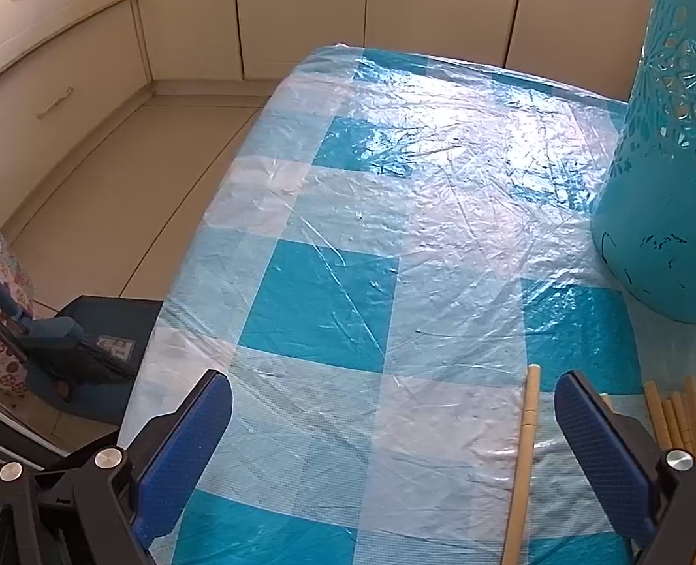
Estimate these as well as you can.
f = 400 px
Between pixel (527, 558) and pixel (640, 68), the more distant from the lens is pixel (640, 68).
Taking depth into account, pixel (503, 263) and pixel (559, 243) are 3.8 cm apart.
The camera is separated from pixel (509, 266) by 17.1 cm.
The real-world distance between pixel (640, 68) and pixel (509, 266) is approximately 11.4 cm.
Measured in 3D, the distance from pixel (527, 558) to pixel (492, 514) is 2.0 cm.
Pixel (559, 243) has a depth from the camera of 18.1 cm.
Relative to the camera, pixel (503, 263) is deeper than pixel (492, 514) by 6.5 cm.
